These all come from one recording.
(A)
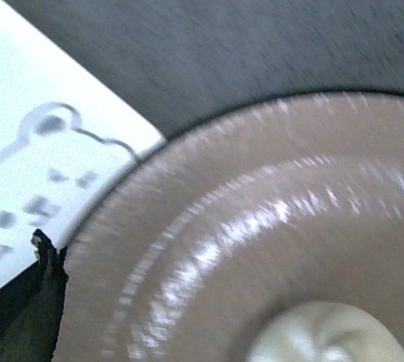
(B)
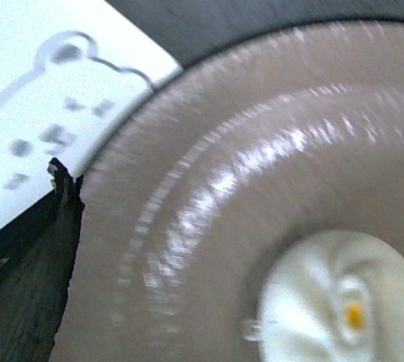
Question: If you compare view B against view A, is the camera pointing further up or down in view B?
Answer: Down

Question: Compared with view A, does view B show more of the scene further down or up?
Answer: Down

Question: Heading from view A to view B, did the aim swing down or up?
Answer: Down

